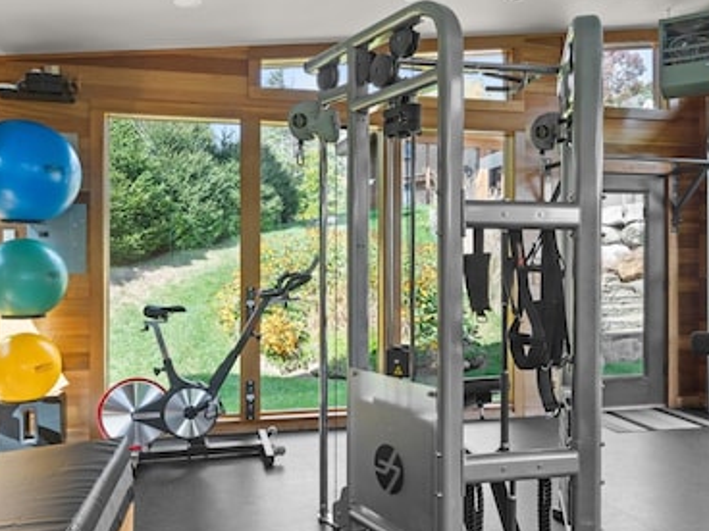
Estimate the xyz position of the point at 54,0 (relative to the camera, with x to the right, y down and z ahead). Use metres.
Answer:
(-1.59, -1.40, 4.04)

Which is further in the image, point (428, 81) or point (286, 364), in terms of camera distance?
point (286, 364)

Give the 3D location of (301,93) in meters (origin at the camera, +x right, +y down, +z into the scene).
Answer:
(-0.38, -1.22, 5.33)

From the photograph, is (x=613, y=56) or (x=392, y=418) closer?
(x=392, y=418)

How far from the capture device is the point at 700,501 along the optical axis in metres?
3.54

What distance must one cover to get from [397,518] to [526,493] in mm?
1250

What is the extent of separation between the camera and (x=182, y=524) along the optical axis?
330cm

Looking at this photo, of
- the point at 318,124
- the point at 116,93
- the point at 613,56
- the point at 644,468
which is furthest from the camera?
the point at 613,56

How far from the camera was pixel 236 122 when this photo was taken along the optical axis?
17.3 ft

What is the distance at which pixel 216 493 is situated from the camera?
3.77 meters

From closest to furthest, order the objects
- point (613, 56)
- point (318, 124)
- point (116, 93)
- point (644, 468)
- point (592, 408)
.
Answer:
1. point (592, 408)
2. point (318, 124)
3. point (644, 468)
4. point (116, 93)
5. point (613, 56)

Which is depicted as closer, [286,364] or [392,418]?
[392,418]

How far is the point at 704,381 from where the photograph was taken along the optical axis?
19.6 ft

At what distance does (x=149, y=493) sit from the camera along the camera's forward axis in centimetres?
379

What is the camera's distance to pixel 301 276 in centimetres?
446

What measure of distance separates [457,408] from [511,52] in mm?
3959

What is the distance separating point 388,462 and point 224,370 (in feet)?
6.48

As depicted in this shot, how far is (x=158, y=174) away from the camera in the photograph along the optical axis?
5.16 m

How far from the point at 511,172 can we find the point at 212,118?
2.28m

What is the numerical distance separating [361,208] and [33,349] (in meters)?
2.14

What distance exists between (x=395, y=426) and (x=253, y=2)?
9.00ft

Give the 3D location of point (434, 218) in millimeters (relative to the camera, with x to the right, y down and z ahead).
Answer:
(284, -165, 2638)

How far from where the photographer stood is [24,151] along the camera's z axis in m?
3.96
